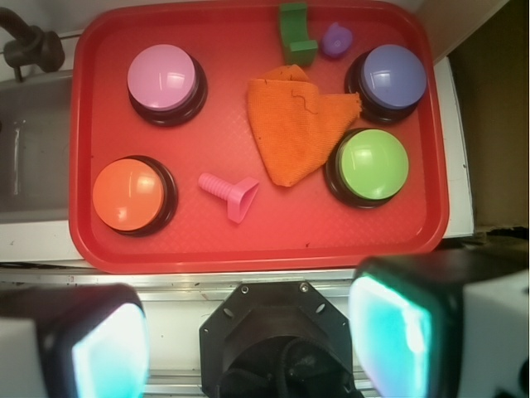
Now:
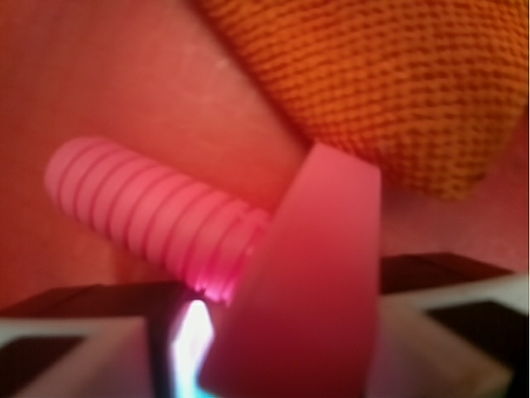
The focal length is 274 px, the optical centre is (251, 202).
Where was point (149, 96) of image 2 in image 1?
[239, 153]
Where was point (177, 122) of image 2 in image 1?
[243, 160]
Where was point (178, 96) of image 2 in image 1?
[245, 155]
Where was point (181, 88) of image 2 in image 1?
[246, 154]
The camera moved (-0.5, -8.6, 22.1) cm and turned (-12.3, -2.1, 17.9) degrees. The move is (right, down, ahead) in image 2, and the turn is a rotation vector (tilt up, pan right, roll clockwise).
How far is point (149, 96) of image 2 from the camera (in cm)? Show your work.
In image 1: (239, 153)
Lens distortion: small
Corrected for the turn = (239, 153) rotated by (12.3, 2.1, -17.9) degrees = (224, 95)
Disparity in x = 224 − 149 = 75 px
Pixels from centre = 224 − 251 = -27 px
Depth = (focal length × move right − pixels from centre × move ahead) / disparity = (274 × (-0.5) − (-27) × 22.1) / 75 = (-137 − (-596.7)) / 75 = 459.7 / 75 = 6.1 cm
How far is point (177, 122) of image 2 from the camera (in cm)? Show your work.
In image 1: (243, 160)
Lens distortion: small
Corrected for the turn = (243, 160) rotated by (12.3, 2.1, -17.9) degrees = (230, 101)
Disparity in x = 230 − 177 = 53 px
Pixels from centre = 230 − 251 = -21 px
Depth = (focal length × move right − pixels from centre × move ahead) / disparity = (274 × (-0.5) − (-21) × 22.1) / 53 = (-137 − (-464.1)) / 53 = 327.1 / 53 = 6.2 cm
